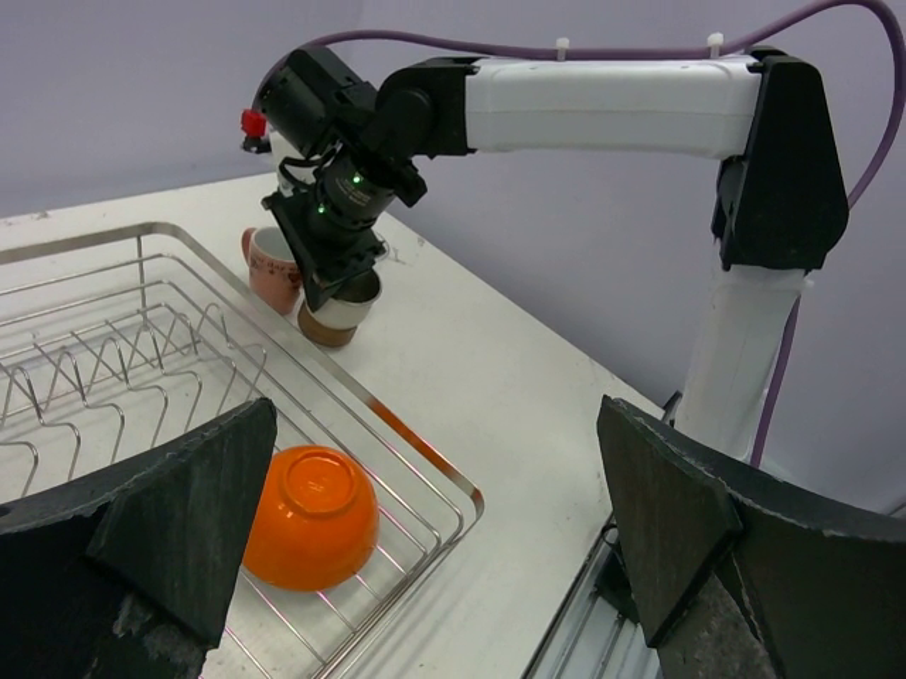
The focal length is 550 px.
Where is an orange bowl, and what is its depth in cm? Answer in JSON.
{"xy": [313, 538], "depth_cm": 38.1}
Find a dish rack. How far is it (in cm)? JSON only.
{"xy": [130, 345], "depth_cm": 52.5}
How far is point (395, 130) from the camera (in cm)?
37.4
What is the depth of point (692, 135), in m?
0.34
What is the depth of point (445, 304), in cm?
77.6
